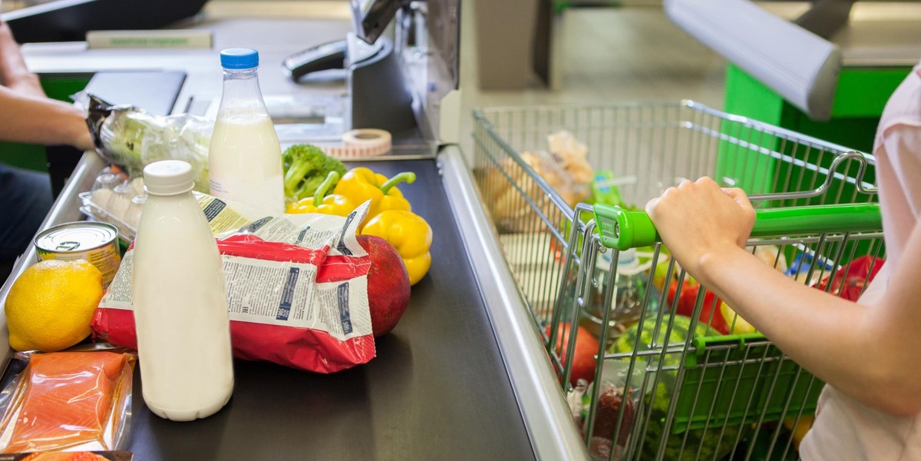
From the lens, the white milk bottle at x=179, y=300 is about 3.7 feet away.
Measured from the camera, the clear plastic packaging at x=149, y=138 is 5.4 feet away.
The camera is separated from the spot at x=406, y=233 by 5.0 feet.
Checking the spot at x=449, y=240 against the spot at x=324, y=254, the farther from the camera turns out to be the spot at x=449, y=240.
The depth of the spot at x=245, y=127 is 4.7 feet.
